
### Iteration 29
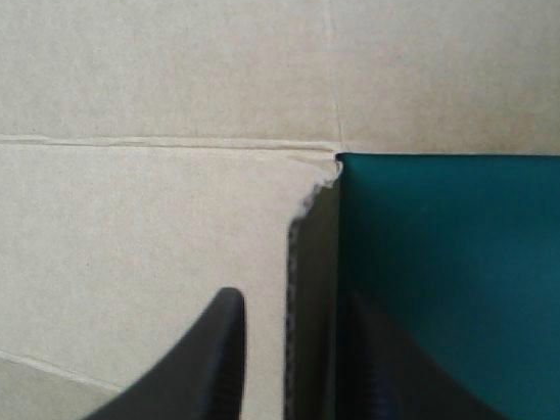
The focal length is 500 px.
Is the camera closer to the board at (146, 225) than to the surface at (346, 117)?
no
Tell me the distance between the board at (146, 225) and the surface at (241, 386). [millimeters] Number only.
114
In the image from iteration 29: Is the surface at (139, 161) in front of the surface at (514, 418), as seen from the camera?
no

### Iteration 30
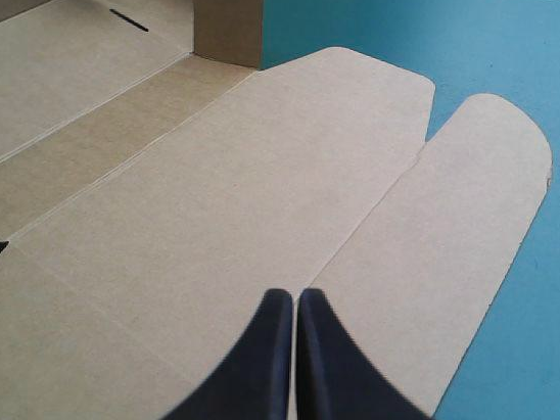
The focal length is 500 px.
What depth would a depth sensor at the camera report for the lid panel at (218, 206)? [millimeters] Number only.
371
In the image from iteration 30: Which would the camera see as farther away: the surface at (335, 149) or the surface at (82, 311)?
surface at (335, 149)

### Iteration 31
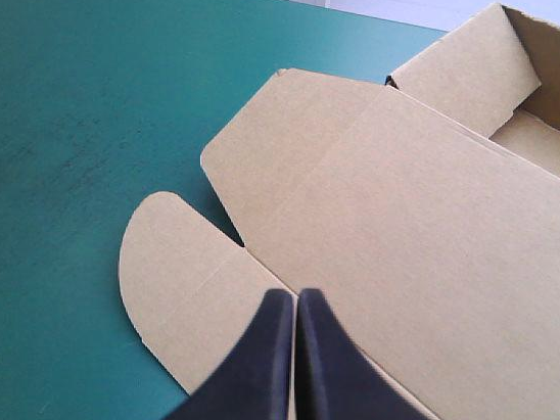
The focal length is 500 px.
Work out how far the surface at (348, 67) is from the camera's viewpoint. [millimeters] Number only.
590
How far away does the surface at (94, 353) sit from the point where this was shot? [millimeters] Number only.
365
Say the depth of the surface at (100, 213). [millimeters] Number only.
444
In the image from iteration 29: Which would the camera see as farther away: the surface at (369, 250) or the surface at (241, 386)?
surface at (369, 250)
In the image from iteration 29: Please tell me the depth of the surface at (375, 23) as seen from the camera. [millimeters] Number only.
138
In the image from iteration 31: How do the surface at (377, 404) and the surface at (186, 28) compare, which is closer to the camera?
surface at (377, 404)
